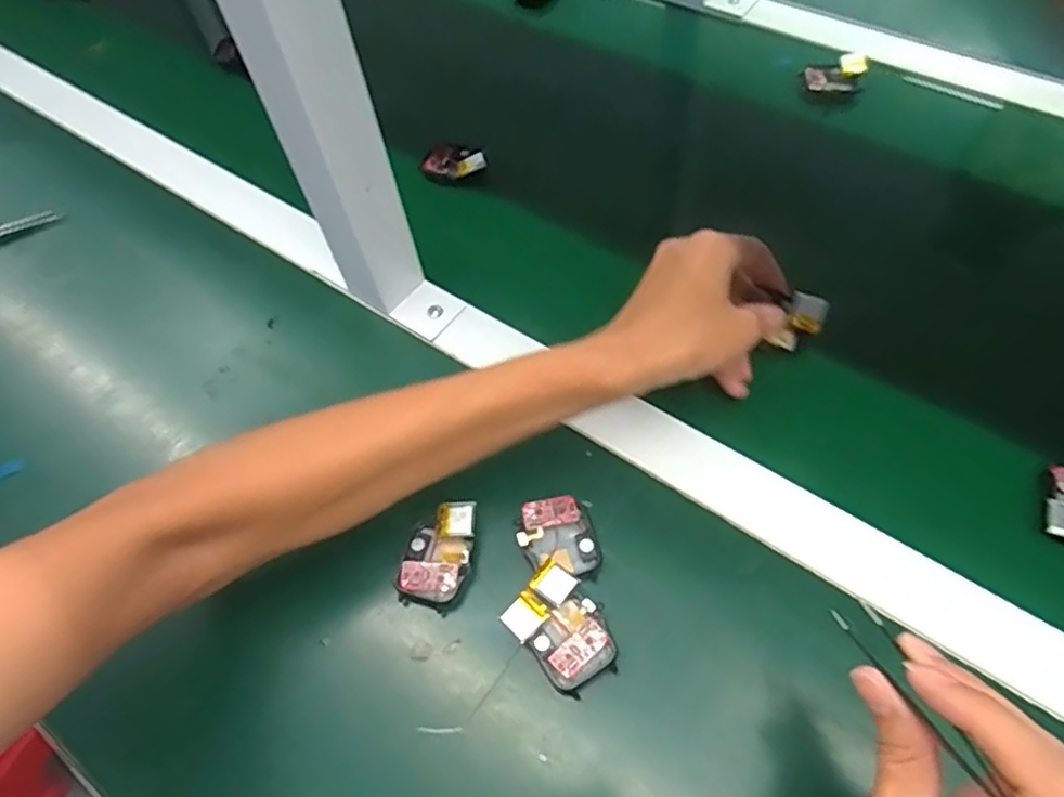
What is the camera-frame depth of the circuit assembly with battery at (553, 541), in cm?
37.5
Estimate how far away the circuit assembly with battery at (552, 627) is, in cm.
35.5
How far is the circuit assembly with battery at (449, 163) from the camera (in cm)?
55.5
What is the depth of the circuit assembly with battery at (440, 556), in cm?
37.8
